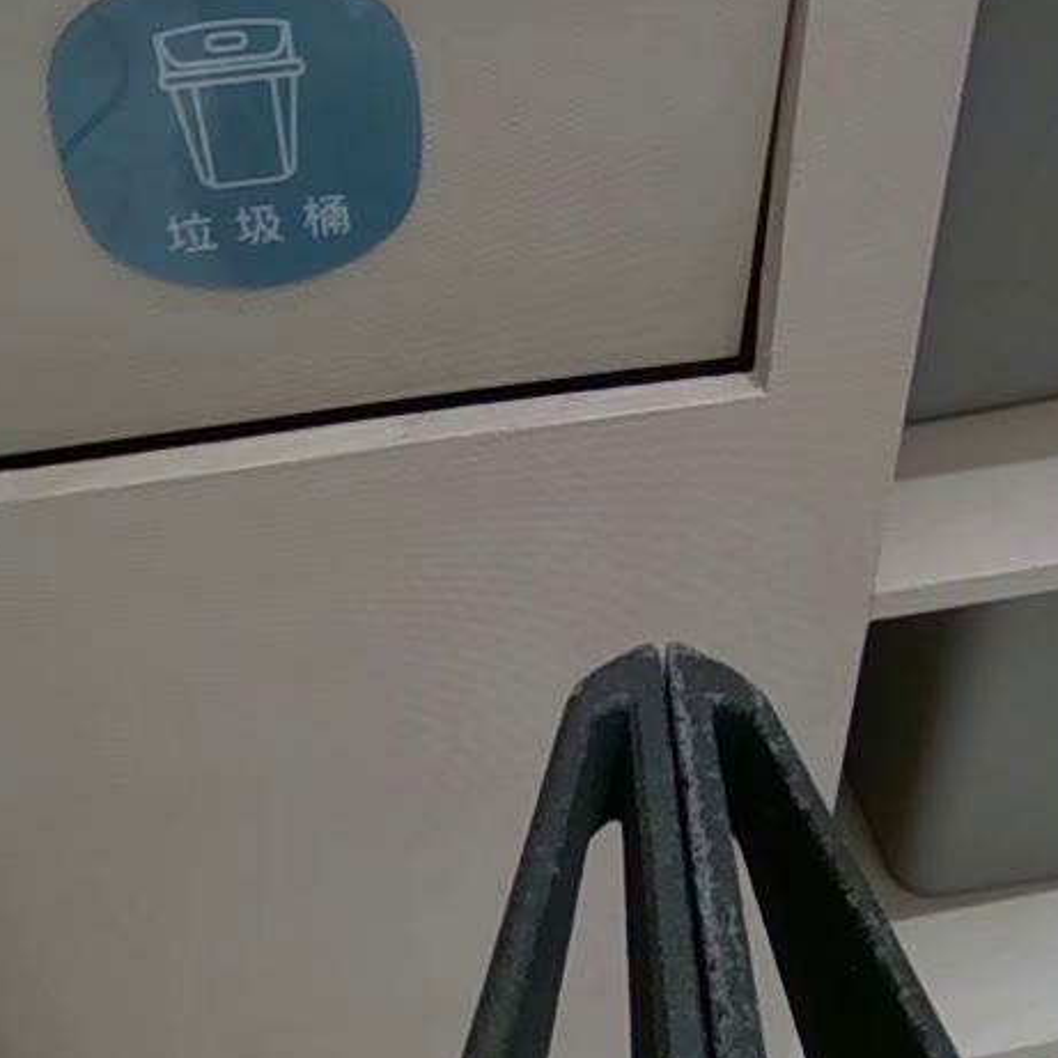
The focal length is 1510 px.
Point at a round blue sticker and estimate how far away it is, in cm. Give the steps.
Position in the image: (230, 88)
Edges: (53, 138), (417, 107)
Size in pixels = √((417 - 53)² + (138 - 107)²) = 365 px
True size ≈ 10.0 cm
Distance from the camera = focal length · true size / size in pixels = 1510 · 10.0 / 365 = 41.4 cm
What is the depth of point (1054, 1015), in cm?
94.2
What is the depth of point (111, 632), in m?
0.51
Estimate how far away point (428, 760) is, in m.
0.60
